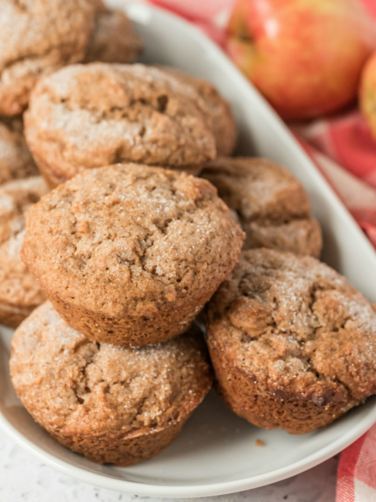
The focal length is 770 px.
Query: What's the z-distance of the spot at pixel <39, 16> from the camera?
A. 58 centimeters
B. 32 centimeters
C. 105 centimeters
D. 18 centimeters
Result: B
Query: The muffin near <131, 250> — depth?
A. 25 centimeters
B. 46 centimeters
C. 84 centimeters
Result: A
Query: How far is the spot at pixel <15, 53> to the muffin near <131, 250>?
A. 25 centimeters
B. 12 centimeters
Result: B
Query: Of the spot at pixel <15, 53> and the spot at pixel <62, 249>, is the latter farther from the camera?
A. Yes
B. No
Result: B
